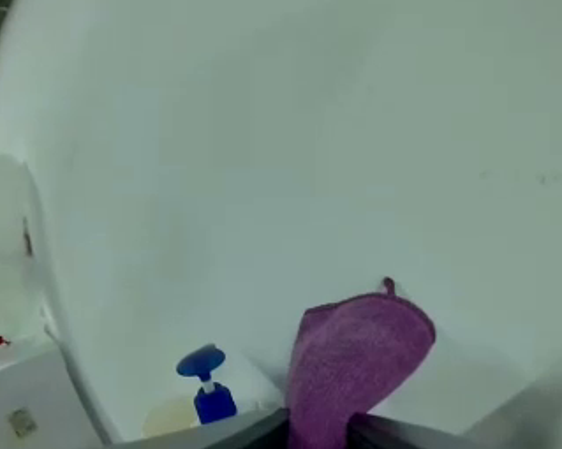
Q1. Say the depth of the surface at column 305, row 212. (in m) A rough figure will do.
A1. roughly 0.20m

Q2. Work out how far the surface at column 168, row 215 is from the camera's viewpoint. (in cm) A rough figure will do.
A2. roughly 27cm

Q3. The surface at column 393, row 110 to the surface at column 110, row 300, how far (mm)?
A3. roughly 426mm

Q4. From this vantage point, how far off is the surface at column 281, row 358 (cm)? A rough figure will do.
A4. roughly 22cm

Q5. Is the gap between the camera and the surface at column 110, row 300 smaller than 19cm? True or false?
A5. false

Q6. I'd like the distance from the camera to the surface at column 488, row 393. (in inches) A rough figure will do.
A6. roughly 5in

